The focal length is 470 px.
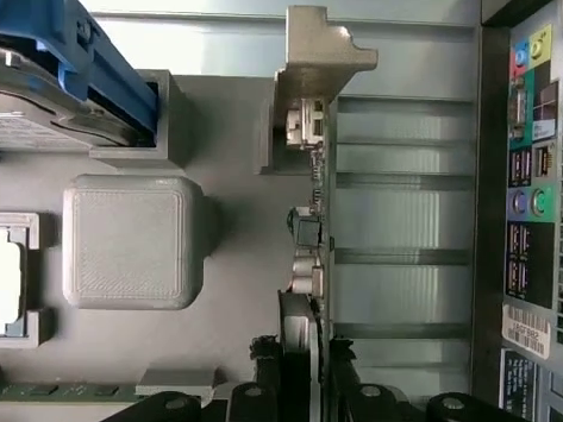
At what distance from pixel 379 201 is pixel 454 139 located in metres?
0.05

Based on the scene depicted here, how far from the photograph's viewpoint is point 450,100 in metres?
0.24

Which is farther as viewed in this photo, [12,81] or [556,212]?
[556,212]

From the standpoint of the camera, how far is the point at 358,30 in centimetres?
24.3

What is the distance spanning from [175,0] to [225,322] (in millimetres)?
167

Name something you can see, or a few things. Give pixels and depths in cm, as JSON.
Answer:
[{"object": "gpu", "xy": [307, 226], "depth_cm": 15.3}]

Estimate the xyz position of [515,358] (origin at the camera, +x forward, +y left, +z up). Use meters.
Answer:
(0.227, -0.114, -0.072)

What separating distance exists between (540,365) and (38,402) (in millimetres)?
226

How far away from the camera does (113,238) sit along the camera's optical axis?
0.09 metres

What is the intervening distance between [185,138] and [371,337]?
0.454ft

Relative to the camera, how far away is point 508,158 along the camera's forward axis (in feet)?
0.75

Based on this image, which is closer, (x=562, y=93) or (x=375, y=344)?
(x=562, y=93)

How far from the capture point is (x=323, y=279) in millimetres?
144

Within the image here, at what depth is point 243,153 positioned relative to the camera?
23.6cm

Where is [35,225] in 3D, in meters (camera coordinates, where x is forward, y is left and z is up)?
(0.220, 0.117, -0.007)

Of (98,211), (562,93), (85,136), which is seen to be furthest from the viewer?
(562,93)

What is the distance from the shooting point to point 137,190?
0.10 m

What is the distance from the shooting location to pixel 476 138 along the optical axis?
23.1cm
